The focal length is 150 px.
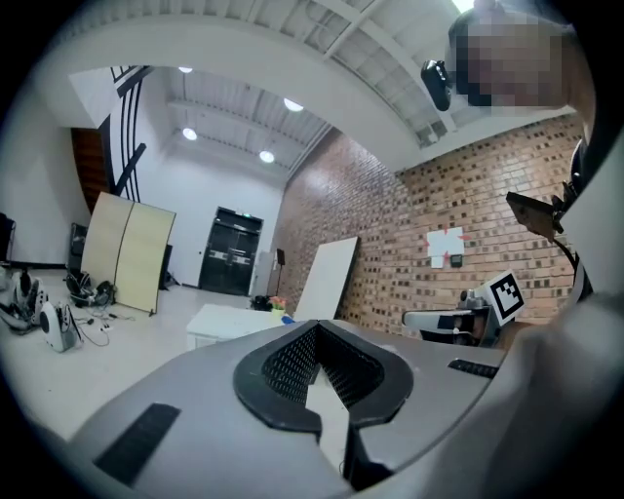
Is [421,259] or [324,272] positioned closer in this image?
[421,259]

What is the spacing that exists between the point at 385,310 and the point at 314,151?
491.1 centimetres

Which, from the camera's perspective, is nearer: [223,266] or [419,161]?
[419,161]

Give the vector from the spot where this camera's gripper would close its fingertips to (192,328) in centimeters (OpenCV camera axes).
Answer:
(-70.1, 41.2, 52.3)

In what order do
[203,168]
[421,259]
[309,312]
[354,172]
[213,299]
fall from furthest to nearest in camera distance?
[203,168] → [213,299] → [354,172] → [309,312] → [421,259]

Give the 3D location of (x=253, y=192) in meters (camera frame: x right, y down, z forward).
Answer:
(-2.605, -2.381, 5.885)

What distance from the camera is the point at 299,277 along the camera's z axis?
3035 millimetres

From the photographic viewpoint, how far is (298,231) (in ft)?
12.07

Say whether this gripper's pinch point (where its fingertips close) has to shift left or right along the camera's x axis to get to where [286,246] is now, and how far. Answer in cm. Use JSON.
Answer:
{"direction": "left", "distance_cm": 84.0}

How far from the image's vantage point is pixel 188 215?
4.43m

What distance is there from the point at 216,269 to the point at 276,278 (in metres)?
2.56

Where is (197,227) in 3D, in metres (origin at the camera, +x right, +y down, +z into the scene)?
(-4.346, -0.742, 4.616)

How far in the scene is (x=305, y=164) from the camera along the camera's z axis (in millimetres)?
4833

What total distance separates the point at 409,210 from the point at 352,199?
0.99 m

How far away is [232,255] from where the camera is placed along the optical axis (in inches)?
208.77

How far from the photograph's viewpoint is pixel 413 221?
1245 mm

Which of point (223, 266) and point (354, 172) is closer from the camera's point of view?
point (354, 172)

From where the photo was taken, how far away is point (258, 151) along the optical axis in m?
5.58

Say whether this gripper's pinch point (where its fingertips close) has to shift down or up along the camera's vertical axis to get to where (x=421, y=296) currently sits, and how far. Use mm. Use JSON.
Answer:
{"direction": "down", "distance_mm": 357}

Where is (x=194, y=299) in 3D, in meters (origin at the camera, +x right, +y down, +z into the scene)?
(-3.264, 1.428, 3.240)

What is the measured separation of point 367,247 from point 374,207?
51.5 centimetres

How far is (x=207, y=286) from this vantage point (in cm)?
466.6

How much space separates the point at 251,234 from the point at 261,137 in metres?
3.92

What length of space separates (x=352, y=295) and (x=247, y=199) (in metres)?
5.80

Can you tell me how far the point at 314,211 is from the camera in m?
3.19

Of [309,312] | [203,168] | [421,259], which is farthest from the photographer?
[203,168]

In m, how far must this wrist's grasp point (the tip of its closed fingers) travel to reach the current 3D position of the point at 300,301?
2.24
